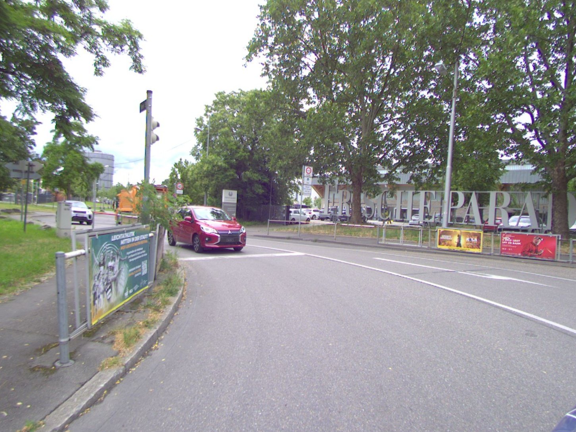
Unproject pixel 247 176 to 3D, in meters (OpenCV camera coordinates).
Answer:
(-3.76, -3.48, 36.19)

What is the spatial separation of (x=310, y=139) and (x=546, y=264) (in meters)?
15.9

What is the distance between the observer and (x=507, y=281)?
881cm

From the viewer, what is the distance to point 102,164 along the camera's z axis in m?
59.3

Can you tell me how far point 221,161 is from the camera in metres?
34.4

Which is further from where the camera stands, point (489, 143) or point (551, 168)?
point (489, 143)

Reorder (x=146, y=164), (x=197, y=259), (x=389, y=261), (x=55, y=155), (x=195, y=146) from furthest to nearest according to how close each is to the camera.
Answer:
(x=55, y=155) → (x=195, y=146) → (x=389, y=261) → (x=197, y=259) → (x=146, y=164)

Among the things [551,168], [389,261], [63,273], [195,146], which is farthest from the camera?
[195,146]

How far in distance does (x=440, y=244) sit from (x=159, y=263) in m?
14.3

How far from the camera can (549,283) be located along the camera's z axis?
8.71m

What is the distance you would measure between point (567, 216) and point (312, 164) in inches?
543

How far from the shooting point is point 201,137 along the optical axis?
38451 millimetres

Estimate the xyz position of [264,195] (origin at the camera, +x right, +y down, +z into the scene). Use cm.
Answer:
(-271, -219, 4505)

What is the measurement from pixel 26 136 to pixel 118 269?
4437cm

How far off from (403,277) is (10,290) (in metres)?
7.37

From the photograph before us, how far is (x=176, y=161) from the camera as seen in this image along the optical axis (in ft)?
162

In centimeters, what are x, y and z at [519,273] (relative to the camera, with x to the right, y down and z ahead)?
(578, 138, 1028)

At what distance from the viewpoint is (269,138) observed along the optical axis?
87.9 feet

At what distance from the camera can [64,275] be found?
3.40 meters

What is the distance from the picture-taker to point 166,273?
689 cm

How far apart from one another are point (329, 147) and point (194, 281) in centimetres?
2028

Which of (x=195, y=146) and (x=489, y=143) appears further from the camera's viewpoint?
(x=195, y=146)

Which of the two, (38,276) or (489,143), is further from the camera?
(489,143)
